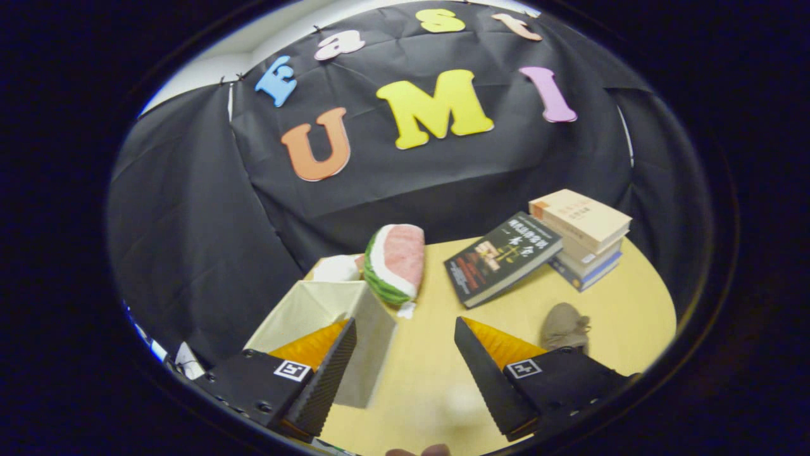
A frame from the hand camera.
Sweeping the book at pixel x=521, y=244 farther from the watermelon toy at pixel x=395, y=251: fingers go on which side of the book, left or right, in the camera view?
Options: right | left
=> left
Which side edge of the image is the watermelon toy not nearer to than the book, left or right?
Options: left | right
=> right
